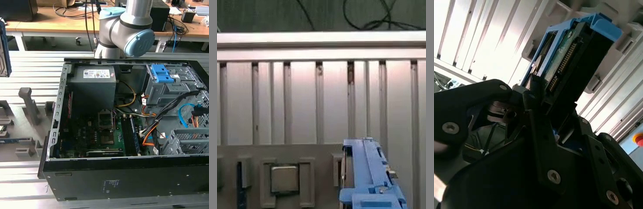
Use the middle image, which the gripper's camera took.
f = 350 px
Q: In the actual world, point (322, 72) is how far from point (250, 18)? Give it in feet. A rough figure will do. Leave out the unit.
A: 3
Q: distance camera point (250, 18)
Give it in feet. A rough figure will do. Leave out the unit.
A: 4
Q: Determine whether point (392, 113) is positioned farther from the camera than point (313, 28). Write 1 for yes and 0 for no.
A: 0
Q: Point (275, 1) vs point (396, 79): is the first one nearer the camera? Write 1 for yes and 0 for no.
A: 0
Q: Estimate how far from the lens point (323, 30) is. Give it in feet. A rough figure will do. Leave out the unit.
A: 4
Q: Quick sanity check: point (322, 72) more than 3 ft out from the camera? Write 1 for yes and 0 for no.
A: 0
